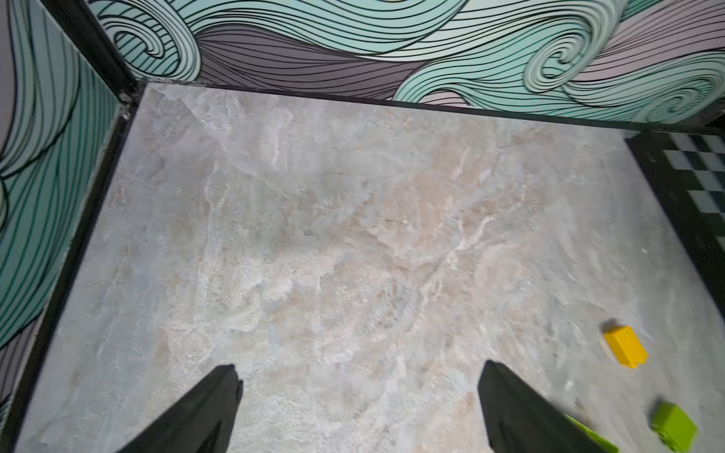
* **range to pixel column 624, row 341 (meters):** 0.34
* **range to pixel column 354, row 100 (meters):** 0.46
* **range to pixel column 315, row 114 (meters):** 0.42
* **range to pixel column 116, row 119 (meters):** 0.40
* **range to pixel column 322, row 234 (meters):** 0.35
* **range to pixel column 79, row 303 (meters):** 0.28
